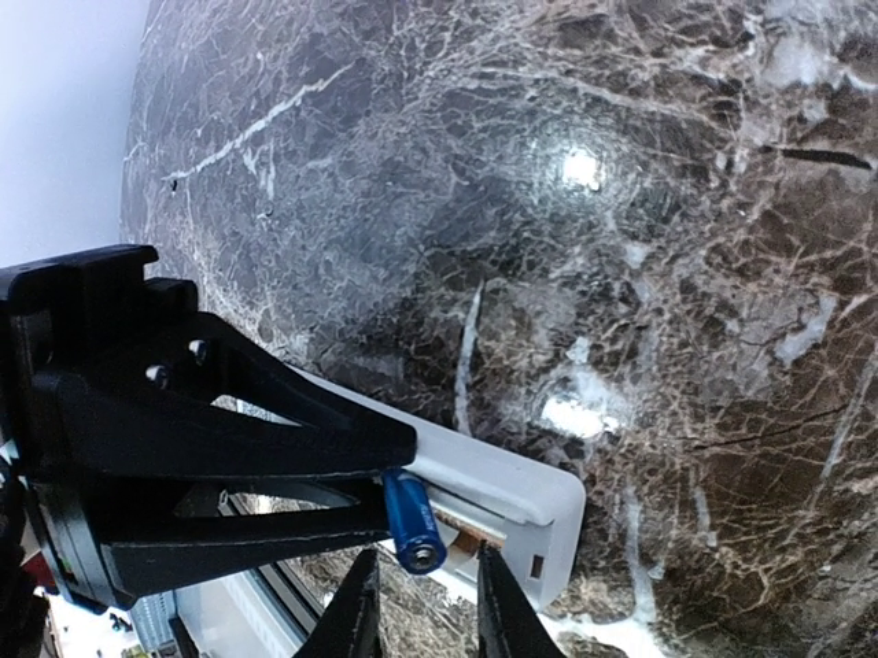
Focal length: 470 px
fingertip line-up move for the blue battery near column 421, row 554 = Left 0.1 cm, up 0.3 cm
